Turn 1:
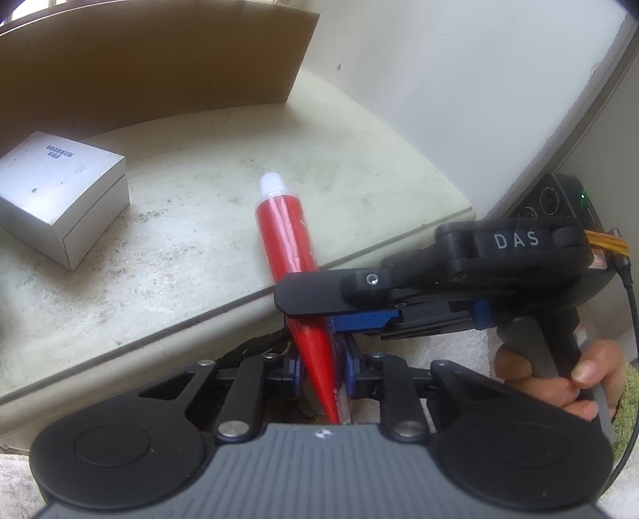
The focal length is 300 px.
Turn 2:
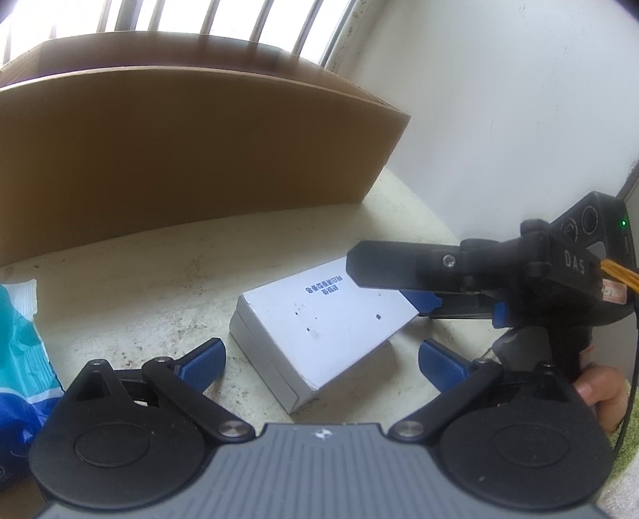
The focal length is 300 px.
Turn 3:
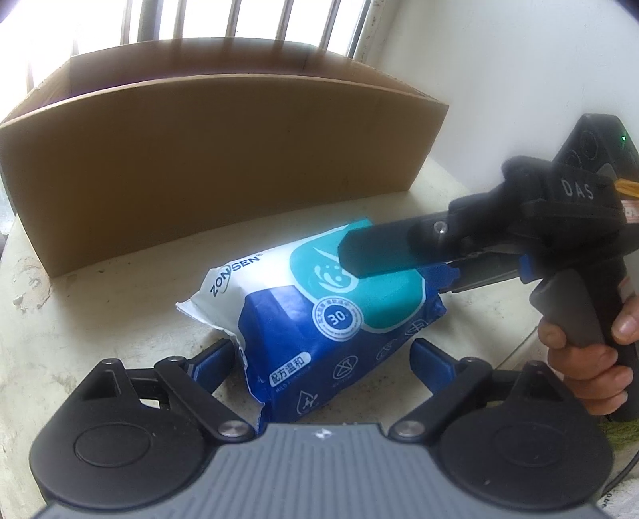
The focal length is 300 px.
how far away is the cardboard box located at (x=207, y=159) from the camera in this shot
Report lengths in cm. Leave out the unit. 18.0
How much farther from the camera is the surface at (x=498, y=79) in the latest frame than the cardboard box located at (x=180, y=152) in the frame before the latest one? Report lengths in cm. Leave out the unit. 29.7
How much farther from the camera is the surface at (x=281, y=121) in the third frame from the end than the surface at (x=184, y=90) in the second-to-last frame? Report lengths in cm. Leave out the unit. 7.7
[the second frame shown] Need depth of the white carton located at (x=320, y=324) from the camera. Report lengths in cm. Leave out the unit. 14.7
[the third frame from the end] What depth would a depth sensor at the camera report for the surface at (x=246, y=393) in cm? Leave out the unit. 7.5
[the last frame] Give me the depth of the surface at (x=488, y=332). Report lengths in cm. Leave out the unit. 21.5
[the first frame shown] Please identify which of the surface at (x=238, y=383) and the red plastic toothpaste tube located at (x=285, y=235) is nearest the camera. surface at (x=238, y=383)
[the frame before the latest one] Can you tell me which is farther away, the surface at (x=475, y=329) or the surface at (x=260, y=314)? surface at (x=475, y=329)
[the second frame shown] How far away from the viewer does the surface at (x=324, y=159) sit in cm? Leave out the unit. 24.1
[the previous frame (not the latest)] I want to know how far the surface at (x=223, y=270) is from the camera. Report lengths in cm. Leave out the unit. 19.2
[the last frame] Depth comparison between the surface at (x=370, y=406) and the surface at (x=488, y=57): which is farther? surface at (x=488, y=57)
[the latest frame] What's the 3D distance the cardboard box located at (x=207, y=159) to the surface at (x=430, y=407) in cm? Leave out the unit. 19.0
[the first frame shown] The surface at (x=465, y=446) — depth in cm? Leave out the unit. 5.0
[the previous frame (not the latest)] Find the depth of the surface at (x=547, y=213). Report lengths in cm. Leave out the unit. 43.0
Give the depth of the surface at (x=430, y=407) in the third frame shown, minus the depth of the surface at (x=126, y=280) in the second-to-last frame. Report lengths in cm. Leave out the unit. -8.7
